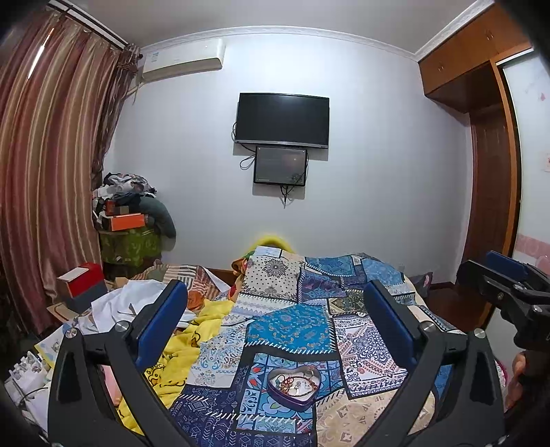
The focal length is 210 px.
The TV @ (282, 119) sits 5.0 ft from the camera.
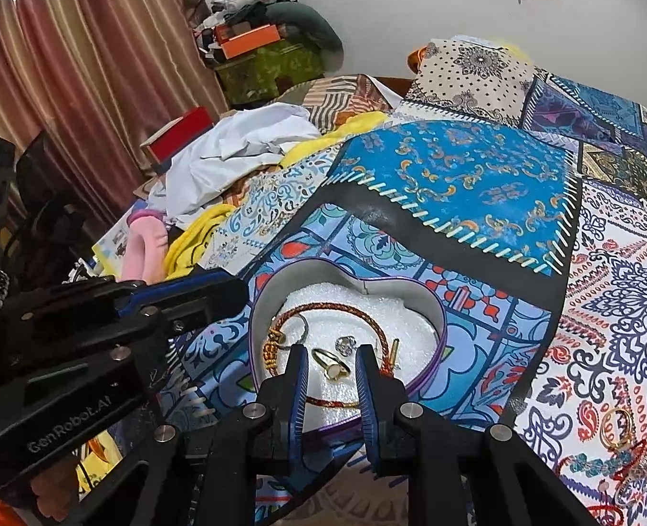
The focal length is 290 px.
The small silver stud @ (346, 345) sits 0.5 ft from the camera.
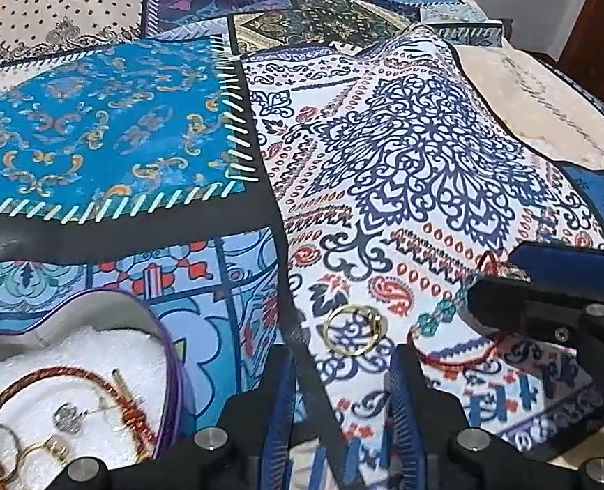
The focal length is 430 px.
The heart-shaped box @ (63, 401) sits 0.4 ft from the camera.
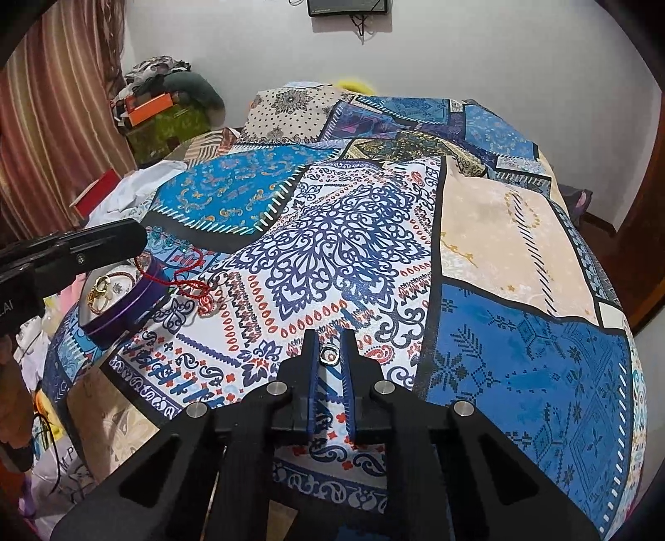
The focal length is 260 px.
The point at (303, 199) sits 0.9 ft from the camera.
